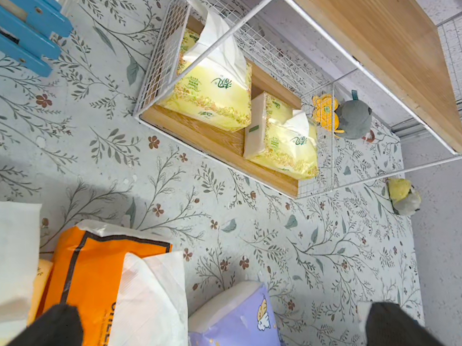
move needed by the fingertips to reach the lavender tissue pack, gripper frame
[mm] right 1 / down 217 / forward 140
